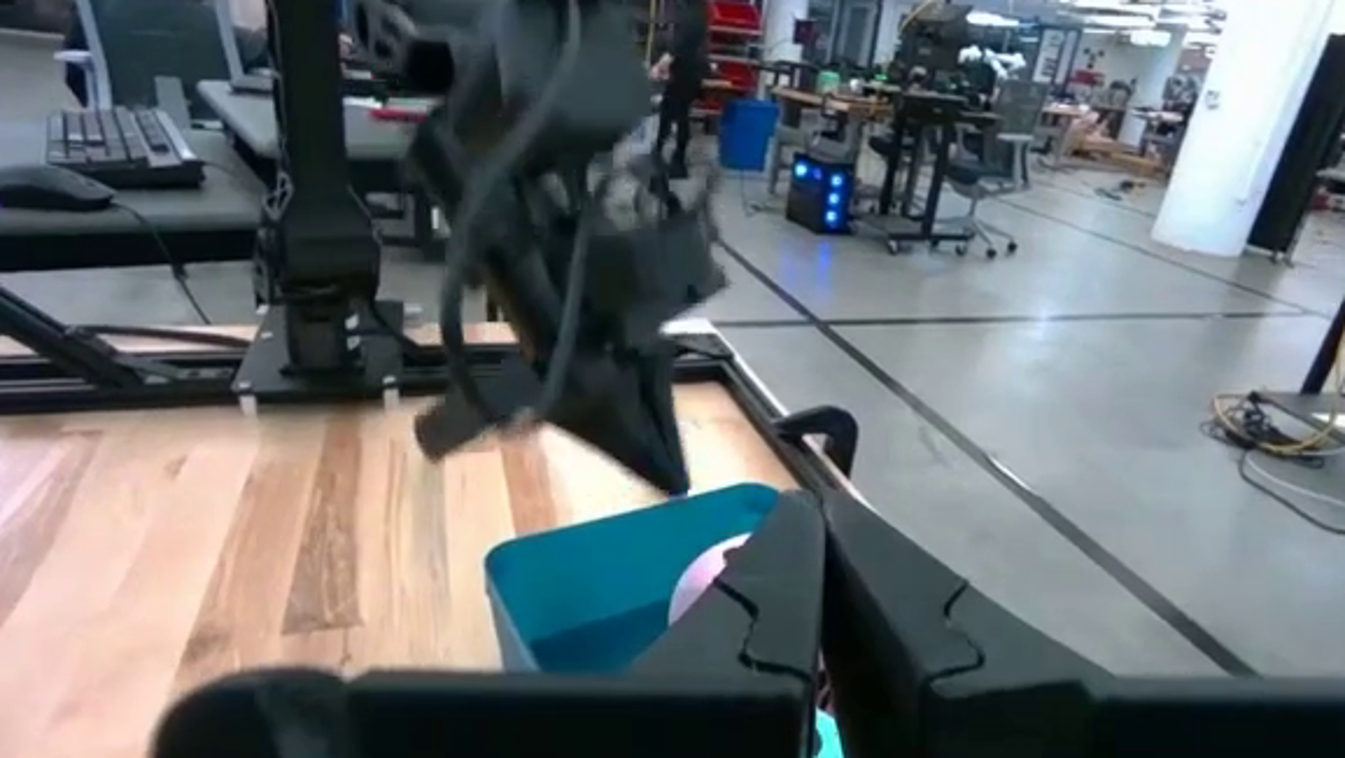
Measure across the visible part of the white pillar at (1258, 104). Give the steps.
True size ≈ 56.7 cm
Endpoints: (1207, 84), (1293, 119)
Size in the image = √((1293 − 1207)² + (119 − 84)²) = 93 px
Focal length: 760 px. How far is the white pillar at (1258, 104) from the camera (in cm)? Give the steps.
Distance from the camera = focal length × true size ÷ size in the image = 760 × 56.7 ÷ 93 = 463.4 cm
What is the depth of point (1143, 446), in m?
2.689
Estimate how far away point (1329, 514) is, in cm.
241.9
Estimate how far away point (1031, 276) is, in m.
4.612
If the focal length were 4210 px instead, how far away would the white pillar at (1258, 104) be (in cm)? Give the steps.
Distance from the camera = focal length × true size ÷ size in the image = 4210 × 56.7 ÷ 93 = 2566.7 cm
